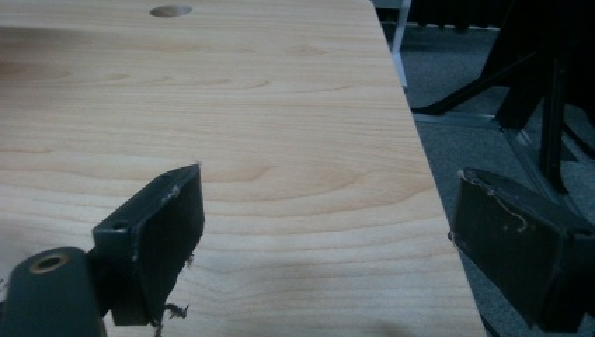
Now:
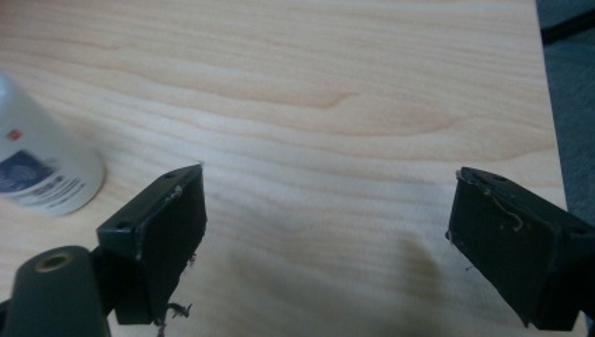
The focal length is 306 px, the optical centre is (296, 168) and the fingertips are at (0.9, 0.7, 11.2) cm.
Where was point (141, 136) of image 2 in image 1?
[74, 229]
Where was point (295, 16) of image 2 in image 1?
[219, 110]
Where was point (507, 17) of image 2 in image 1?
[383, 97]
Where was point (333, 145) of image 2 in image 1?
[260, 210]
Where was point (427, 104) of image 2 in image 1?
[335, 166]
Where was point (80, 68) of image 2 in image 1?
[8, 173]
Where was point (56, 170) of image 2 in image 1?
out of view
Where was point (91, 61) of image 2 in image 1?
[21, 165]
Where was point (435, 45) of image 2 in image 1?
[335, 121]
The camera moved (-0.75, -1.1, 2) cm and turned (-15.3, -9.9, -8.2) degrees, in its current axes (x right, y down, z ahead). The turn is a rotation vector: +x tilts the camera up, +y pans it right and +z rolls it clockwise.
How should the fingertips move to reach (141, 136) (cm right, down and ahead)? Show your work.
Same point in image 1: (74, 229)
Lens distortion: small
Without the rotation = (74, 229) rotated by (15.3, 9.9, 8.2) degrees = (147, 119)
Disparity in y = 119 - 136 = -17 px
Pixels from centre = 119 - 168 = -49 px
Depth = (focal length · move down - pixels from centre · move ahead) / disparity = (306 · (-1.1) - (-49) · 2) / (-17) = (-336.6 - (-98)) / (-17) = -238.6 / (-17) = 14.0 cm
Right of the camera = (x - centre x) · depth / focal length = (141 - 296) · 14.0 / 306 = -7.1 cm
Down from the camera = (y - centre y) · depth / focal length = (136 - 168) · 14.0 / 306 = -1.5 cm
From the fingertips = (right, down, depth) - fingertips = (-7.1, -1.5, 14.0) - (0.9, 0.7, 11.2) = (-8.0, -2.2, 2.8) cm
If I closed now, would that point be between the fingertips? no
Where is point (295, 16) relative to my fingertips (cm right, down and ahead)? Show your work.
Same point in image 1: (219, 110)
Lens distortion: small, but the point shifts too little to triangulate reliably
Depth ≈ 18.4 cm
Right of the camera = (x - centre x) · depth / focal length = (295 - 296) · 18.4 / 306 = -0.1 cm
Down from the camera = (y - centre y) · depth / focal length = (16 - 168) · 18.4 / 306 = -9.1 cm
From the fingertips = (right, down, depth) - fingertips = (-0.1, -9.1, 18.4) - (0.9, 0.7, 11.2) = (-1.0, -9.8, 7.2) cm
If I closed now, would that point be between the fingertips? no
